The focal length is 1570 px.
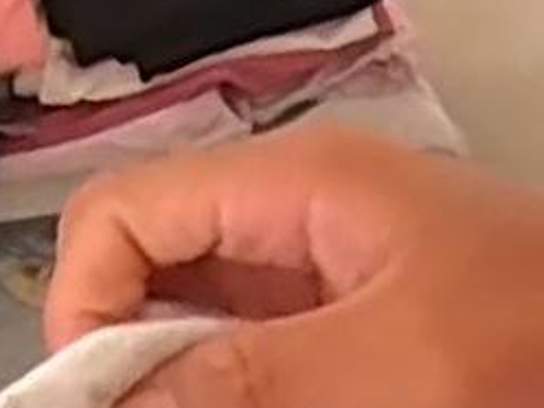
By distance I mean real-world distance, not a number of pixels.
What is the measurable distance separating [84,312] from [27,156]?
30.92 inches

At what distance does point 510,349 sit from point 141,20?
2.718 feet

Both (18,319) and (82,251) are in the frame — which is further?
(18,319)

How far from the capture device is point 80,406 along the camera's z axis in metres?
0.27

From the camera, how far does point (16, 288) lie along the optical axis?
3.838 feet

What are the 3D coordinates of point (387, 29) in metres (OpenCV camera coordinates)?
(0.082, -0.124, 1.113)

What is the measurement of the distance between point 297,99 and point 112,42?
13.5cm

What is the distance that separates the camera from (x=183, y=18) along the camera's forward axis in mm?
1082

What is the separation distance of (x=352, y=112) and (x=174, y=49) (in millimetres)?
139

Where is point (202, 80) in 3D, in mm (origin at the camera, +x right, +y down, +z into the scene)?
(-48, -86, 1079)

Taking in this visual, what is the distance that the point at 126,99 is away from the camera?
1070mm

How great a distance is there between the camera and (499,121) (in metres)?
1.73

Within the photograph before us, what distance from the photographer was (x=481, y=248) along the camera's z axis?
0.916 ft

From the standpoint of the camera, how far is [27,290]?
1170 millimetres

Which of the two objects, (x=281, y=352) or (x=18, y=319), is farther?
(x=18, y=319)

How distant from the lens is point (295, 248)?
287 millimetres

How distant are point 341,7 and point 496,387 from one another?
0.84m

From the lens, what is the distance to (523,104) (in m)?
1.74

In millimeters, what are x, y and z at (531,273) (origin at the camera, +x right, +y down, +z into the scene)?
(46, 12, 280)
